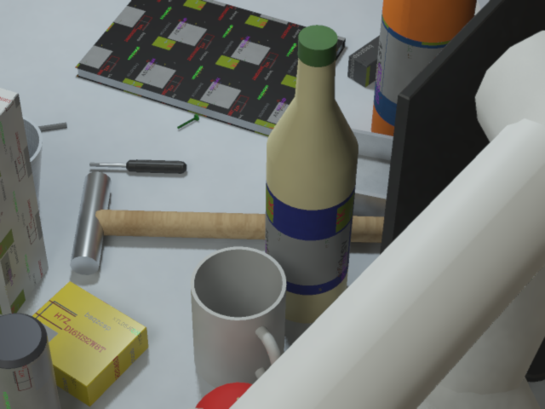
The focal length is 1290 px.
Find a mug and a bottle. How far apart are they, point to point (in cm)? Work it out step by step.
Mug: at (238, 295), depth ≈ 114.3 cm
Bottle: at (312, 183), depth ≈ 104.2 cm
Offset across the image ≈ 11.5 cm
Depth offset = 114.3 - 104.2 = 10.1 cm
Distance = sqrt(offset across the image^2 + depth offset^2) = sqrt(11.5^2 + 10.1^2) = 15.3 cm
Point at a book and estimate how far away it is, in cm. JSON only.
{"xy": [201, 60], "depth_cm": 140.4}
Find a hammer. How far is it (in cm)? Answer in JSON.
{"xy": [169, 225], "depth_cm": 122.4}
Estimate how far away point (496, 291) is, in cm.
66.2
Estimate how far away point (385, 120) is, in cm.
130.1
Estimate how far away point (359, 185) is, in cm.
129.0
